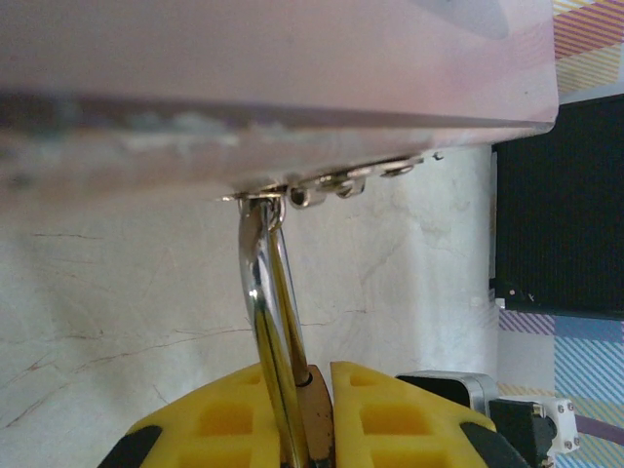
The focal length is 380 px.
From where the picture was taken, the surface at (200, 319) is about 0.131 meters away.
Straight-line distance, the surface at (87, 409) to the surface at (567, 63): 0.745 meters.
For the surface at (567, 63) versus the surface at (41, 299), closer to the camera is the surface at (41, 299).
The distance between the lens and the surface at (459, 143) is 0.083 meters.
The image puts the surface at (166, 183) at a depth of 0.047 meters.
The estimated depth of the surface at (87, 409) from the camera is 0.100 meters.
The segment joining the surface at (459, 143) and the surface at (41, 299) has a length of 0.104 meters.
